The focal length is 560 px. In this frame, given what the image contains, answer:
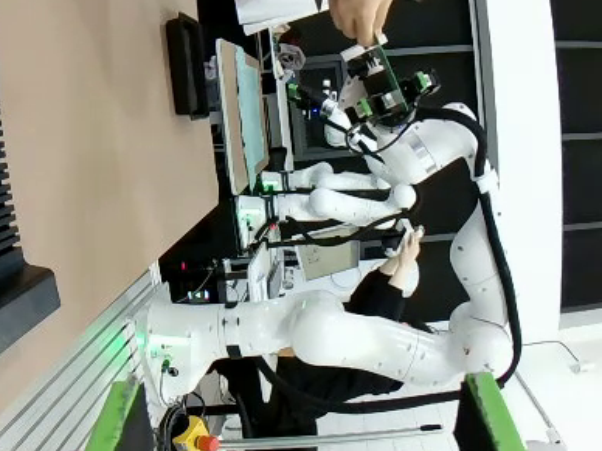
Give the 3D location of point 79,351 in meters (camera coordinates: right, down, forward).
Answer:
(-0.333, 0.188, 0.789)

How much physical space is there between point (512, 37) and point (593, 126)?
122.6cm

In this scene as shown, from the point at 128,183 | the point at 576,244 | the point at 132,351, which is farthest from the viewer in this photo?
the point at 576,244

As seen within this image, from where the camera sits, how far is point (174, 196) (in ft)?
2.921

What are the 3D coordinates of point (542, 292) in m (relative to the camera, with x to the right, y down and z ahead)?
(2.331, 0.642, 5.072)

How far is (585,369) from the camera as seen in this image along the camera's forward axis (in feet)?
14.566

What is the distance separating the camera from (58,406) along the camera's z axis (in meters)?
0.698

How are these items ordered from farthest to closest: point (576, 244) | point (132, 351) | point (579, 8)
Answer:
point (576, 244), point (579, 8), point (132, 351)

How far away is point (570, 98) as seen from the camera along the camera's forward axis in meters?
4.797

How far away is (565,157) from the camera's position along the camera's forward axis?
4945 millimetres

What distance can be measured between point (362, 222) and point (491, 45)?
123.70 inches

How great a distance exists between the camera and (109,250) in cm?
60.3

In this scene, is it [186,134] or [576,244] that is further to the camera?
[576,244]

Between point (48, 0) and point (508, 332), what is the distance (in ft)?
2.925

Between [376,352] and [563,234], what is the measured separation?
15.834 ft

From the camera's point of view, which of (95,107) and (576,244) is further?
(576,244)

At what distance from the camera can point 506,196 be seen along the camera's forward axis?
4.864 m

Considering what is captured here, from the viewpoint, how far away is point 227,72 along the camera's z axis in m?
2.133

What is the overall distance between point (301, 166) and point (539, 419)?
2970 millimetres

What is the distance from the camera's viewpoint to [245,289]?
2.277 m

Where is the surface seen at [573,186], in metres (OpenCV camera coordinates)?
(2.636, -0.381, 5.010)

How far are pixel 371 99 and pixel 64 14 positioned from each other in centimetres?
50.4
